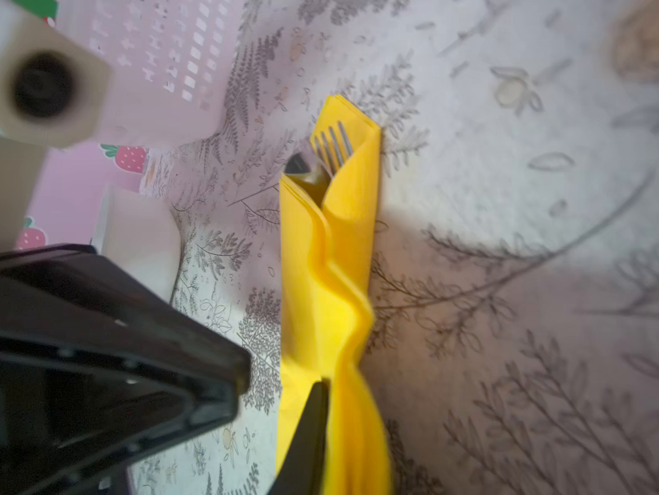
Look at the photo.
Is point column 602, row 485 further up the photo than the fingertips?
No.
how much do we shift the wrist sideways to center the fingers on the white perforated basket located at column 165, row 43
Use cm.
11.9 cm to the left.
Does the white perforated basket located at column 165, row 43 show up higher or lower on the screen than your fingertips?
Higher.
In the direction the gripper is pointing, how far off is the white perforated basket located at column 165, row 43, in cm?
Approximately 17.6 cm.
